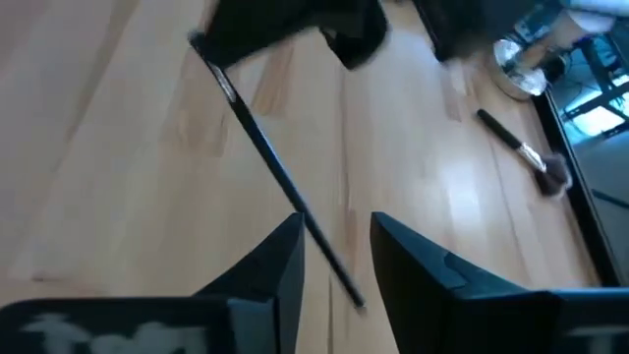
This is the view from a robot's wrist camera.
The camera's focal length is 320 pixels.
**Question:** If horizontal pixel positions are counted from the image's right edge, is the silver ferrule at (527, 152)'s value larger or smaller than the gripper's?
**Answer:** Smaller.

**Question:** Would the silver ferrule survive a crop that discards the right half of the image?
**Answer:** No.

**Question:** Would you agree or disagree that, from the camera's view, the dark handle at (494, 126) is not on the gripper's right?
**Answer:** Disagree.

**Question:** Should someone behind the camera, looking the same way, grab the dark handle with their left or right hand if they want to reach across their body?
**Answer:** Left.

